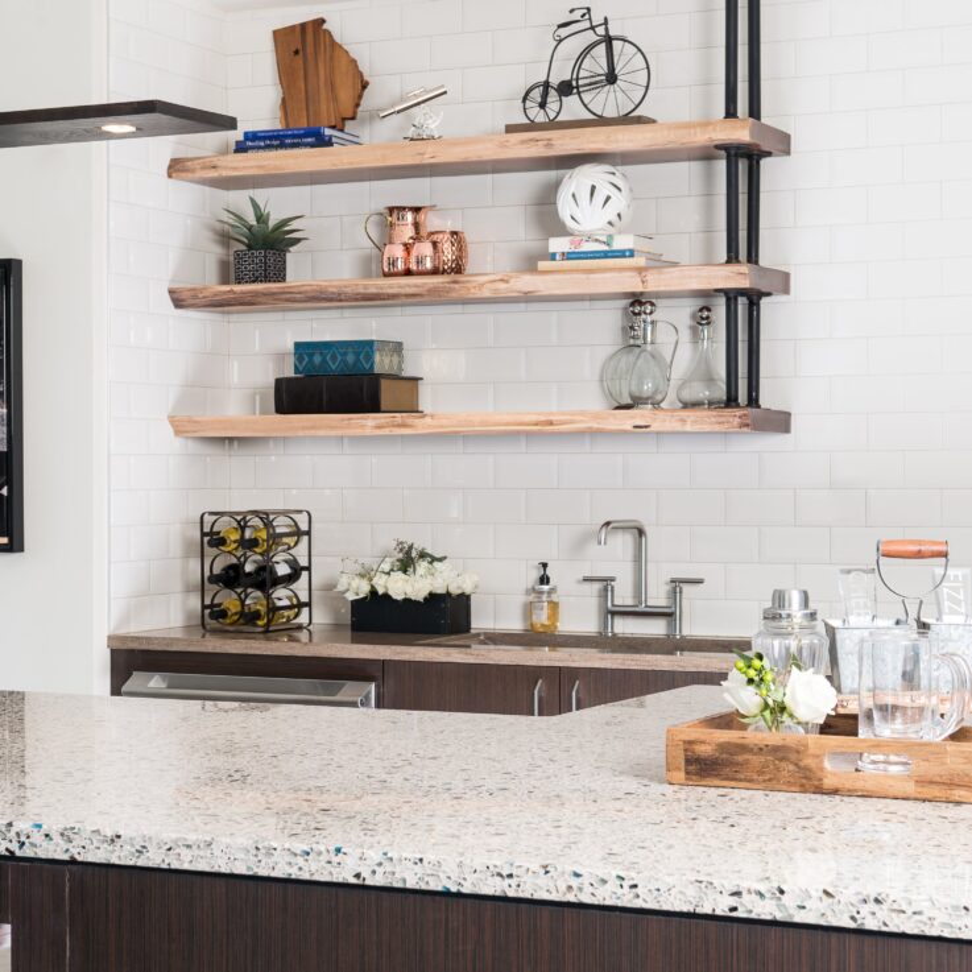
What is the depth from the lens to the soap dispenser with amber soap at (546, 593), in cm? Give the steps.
Edges: (544, 561), (543, 633)
Actual size across the view: about 22.2 cm
Size in the image = sqrt((544 - 543)^2 + (633 - 561)^2) = 72 px
Focal length: about 1560 px
Distance from the camera = focal length * actual size / size in the image = 1560 * 22.2 / 72 = 481.0 cm
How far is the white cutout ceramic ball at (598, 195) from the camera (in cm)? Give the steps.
Edges: (555, 199), (631, 199)
Actual size across the view: about 22.4 cm
Size in the image = 631 - 555 = 76 px
Distance from the camera = focal length * actual size / size in the image = 1560 * 22.4 / 76 = 459.8 cm
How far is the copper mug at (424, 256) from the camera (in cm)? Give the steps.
Edges: (424, 237), (424, 275)
Actual size across the view: about 11.7 cm
Size in the image = 275 - 237 = 38 px
Distance from the camera = focal length * actual size / size in the image = 1560 * 11.7 / 38 = 480.3 cm
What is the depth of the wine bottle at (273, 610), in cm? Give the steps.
Edges: (243, 613), (304, 607)
Actual size across the view: about 19.7 cm
Size in the image = sqrt((304 - 243)^2 + (613 - 607)^2) = 61 px
Distance from the camera = focal length * actual size / size in the image = 1560 * 19.7 / 61 = 503.8 cm
